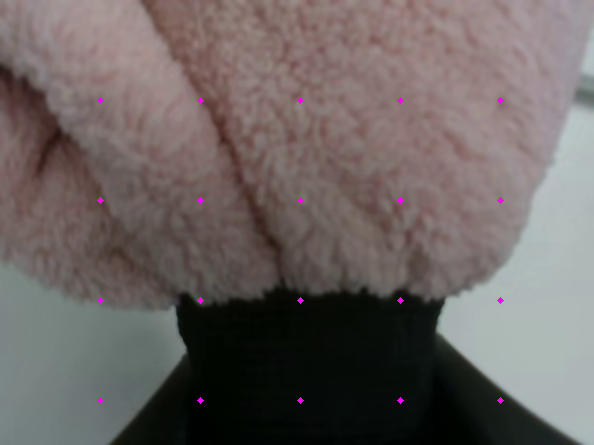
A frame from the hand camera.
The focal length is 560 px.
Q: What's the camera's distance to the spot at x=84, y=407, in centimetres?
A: 21.5cm
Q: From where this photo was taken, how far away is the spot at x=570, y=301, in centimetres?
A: 25.5cm
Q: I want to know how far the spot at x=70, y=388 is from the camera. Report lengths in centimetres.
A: 21.4cm
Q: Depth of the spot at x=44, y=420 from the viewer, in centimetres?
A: 21.3cm
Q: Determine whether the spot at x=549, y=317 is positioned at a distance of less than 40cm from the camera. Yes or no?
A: yes
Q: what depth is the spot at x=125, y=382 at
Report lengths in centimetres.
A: 21.7cm
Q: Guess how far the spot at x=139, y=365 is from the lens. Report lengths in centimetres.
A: 21.7cm
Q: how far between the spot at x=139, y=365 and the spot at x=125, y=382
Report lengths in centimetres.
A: 0.8cm
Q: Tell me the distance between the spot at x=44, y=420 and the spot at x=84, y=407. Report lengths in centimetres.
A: 1.5cm
